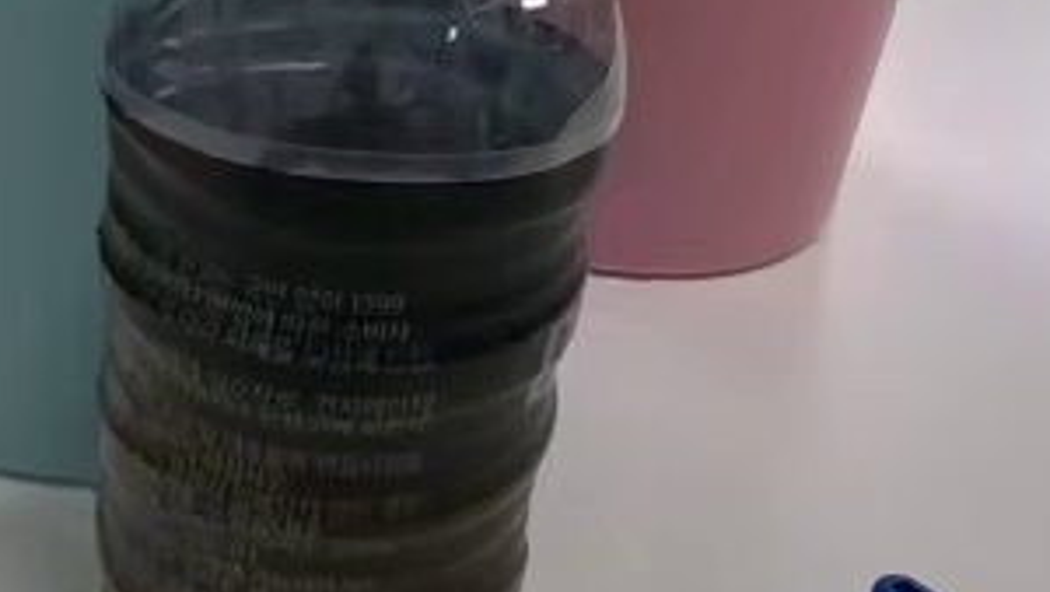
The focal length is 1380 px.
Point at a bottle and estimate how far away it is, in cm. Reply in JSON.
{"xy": [355, 138], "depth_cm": 15.5}
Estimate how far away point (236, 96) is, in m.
0.16
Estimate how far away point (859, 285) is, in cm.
38.6
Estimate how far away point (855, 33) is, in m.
0.36
